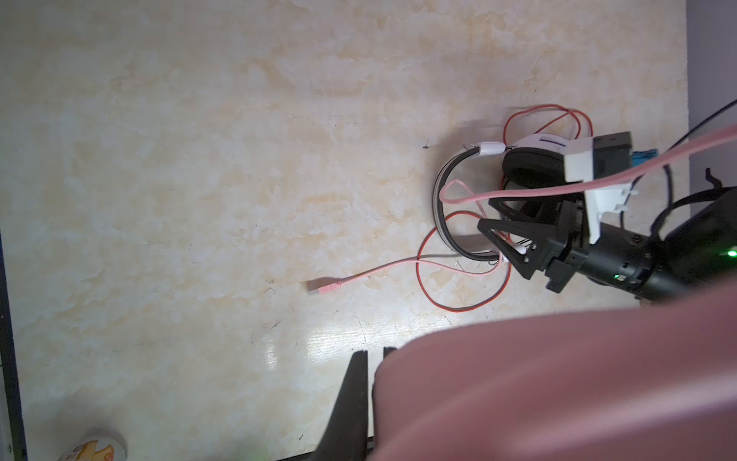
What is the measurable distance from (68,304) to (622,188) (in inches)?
23.98

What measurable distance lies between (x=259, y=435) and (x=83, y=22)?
54.1 centimetres

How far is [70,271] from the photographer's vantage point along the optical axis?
12.27 inches

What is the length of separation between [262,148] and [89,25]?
0.233m

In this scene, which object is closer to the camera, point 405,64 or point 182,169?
point 182,169

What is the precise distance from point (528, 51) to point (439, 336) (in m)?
0.515

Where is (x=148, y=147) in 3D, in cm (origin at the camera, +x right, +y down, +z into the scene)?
(-28.4, -8.4, 32.5)

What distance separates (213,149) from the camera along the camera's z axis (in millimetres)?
341

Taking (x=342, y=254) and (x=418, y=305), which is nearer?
(x=342, y=254)

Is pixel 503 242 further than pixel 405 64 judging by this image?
No

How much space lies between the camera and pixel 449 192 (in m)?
0.413

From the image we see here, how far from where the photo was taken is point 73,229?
31.1 centimetres

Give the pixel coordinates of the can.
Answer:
[91,448]

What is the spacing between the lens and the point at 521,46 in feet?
1.425

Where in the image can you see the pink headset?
(557,379)

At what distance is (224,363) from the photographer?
350mm

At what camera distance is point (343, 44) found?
373 millimetres

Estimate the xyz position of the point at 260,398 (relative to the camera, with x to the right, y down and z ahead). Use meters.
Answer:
(-0.158, 0.235, 0.361)

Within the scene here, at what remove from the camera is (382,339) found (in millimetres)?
396
